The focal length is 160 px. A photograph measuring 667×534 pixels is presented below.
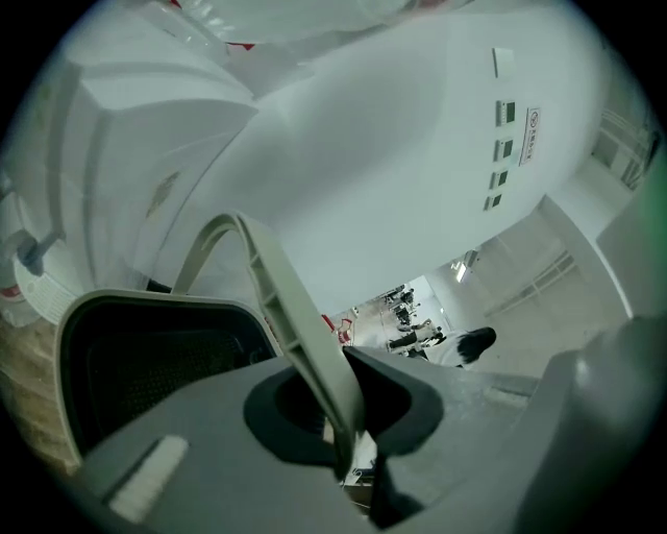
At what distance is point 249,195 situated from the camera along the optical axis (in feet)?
1.02

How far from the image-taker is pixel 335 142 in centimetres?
26.6

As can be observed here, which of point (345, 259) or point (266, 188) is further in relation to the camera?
point (345, 259)

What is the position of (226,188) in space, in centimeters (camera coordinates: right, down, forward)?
(-23.8, -17.4, 28.2)

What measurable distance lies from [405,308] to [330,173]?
17.269 ft

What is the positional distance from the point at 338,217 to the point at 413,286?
17.404ft

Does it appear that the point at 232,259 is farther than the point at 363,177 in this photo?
Yes

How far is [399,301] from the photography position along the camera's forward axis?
16.217ft

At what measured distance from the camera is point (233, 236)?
38.6 cm

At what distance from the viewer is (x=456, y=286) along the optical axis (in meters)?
4.03

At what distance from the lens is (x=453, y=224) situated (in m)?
0.55

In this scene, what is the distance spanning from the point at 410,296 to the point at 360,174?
5.25 meters

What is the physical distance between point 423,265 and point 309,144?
737 mm

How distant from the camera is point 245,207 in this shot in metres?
0.33

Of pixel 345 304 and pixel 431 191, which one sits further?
pixel 345 304

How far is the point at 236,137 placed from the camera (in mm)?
209

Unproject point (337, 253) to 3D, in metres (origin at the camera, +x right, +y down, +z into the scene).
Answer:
(0.006, -0.047, 0.543)

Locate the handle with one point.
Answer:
(279, 304)
